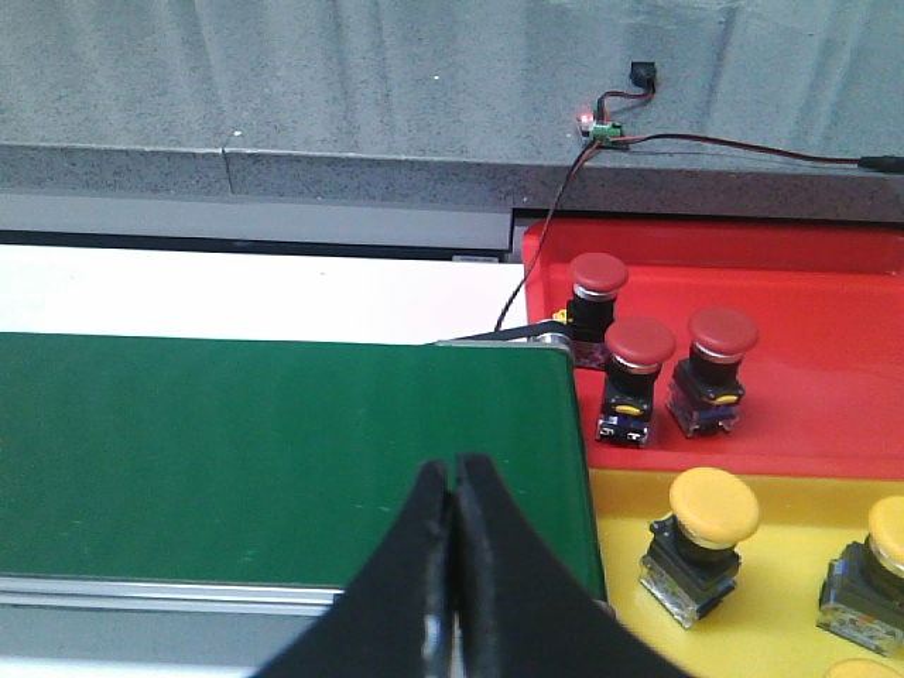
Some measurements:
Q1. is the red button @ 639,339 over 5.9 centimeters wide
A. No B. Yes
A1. A

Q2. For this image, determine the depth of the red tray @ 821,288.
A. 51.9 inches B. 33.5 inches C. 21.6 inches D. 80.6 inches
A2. C

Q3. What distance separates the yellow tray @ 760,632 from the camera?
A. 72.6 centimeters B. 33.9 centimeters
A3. B

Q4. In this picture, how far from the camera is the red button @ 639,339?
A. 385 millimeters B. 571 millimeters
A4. A

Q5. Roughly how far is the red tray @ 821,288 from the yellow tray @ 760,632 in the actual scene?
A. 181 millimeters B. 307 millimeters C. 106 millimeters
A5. B

